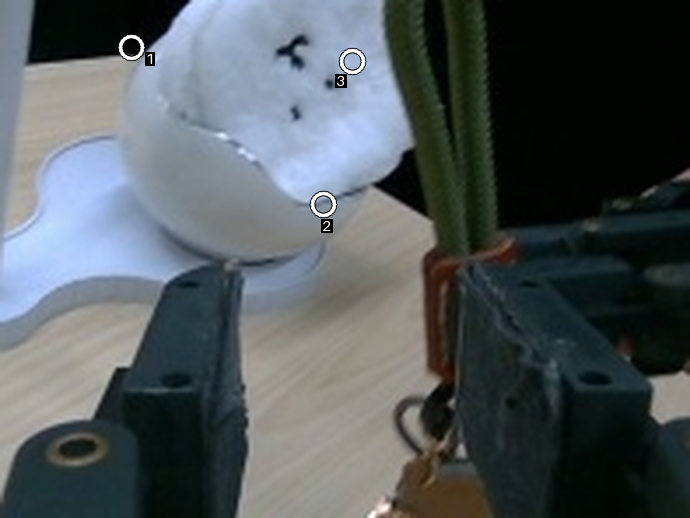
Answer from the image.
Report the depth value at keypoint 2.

It's 36.7cm away.

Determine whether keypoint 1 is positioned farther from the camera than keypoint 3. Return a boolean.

true

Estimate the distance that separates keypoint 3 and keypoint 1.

My estimate is 120.4cm.

